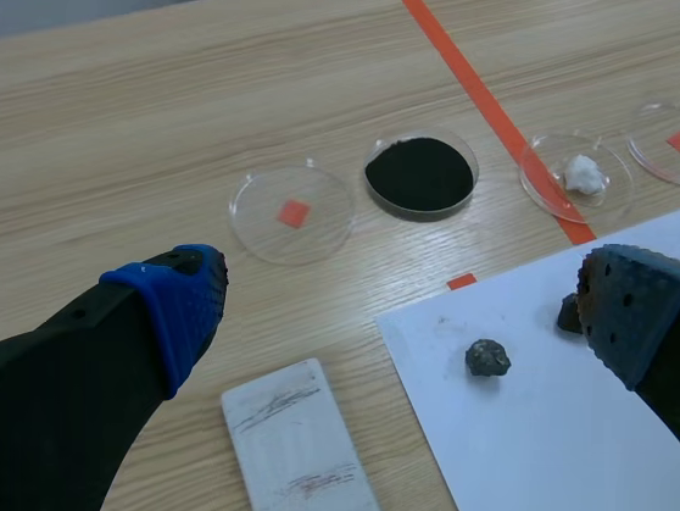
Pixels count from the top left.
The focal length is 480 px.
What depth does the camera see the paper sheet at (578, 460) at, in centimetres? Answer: 26.5
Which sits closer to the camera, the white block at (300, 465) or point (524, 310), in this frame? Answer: white block at (300, 465)
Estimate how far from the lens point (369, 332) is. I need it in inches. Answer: 12.2
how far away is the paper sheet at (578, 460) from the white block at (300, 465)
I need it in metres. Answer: 0.159
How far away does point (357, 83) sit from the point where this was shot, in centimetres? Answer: 43.5
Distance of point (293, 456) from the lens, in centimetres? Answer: 25.8
